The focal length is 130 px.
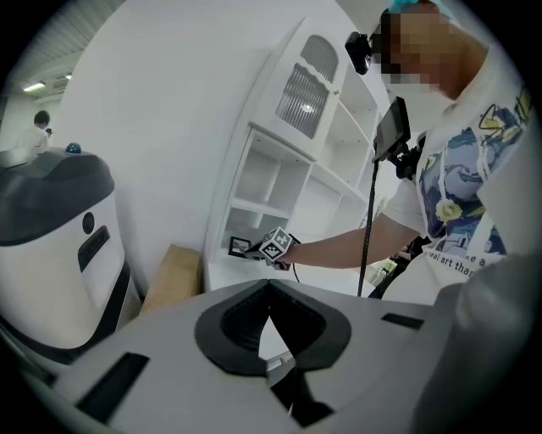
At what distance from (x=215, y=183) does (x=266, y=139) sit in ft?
1.036

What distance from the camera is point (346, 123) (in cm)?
53.3

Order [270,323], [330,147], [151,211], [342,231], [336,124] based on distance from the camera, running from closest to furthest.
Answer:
[270,323] → [151,211] → [336,124] → [330,147] → [342,231]

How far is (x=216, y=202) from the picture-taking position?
0.489 metres

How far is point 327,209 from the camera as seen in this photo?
3.300ft

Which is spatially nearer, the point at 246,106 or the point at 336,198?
the point at 246,106

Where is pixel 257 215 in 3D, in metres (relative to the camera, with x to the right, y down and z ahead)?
(-0.075, -0.008, 0.736)

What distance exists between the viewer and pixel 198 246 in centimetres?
62.4

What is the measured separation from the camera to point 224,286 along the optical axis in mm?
378

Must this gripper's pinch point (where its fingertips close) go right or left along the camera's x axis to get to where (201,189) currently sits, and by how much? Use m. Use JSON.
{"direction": "left", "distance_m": 0.318}

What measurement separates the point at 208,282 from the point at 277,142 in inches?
20.45

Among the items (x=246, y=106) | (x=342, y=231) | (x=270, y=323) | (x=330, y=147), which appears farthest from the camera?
(x=342, y=231)

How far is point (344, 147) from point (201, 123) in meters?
0.866

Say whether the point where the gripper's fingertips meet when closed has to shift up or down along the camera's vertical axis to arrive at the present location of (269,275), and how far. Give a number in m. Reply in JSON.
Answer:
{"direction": "down", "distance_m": 0.191}

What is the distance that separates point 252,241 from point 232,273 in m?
0.301

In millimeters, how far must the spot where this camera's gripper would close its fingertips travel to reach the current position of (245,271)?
415

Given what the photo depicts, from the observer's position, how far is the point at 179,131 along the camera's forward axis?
41.4 centimetres

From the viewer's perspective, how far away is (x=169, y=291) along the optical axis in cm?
33.3

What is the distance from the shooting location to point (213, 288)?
351 mm

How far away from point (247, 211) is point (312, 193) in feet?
1.548

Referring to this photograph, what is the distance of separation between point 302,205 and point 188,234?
2.366ft

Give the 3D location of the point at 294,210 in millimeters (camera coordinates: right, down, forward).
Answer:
(102, -27, 527)

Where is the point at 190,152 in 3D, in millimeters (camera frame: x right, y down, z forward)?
(-340, -281, 465)

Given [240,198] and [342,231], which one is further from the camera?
[342,231]

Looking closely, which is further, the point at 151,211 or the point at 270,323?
the point at 151,211

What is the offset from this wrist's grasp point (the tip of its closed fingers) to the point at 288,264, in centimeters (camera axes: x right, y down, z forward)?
(6.1, 12.1, 34.6)

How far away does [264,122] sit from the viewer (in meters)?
0.323
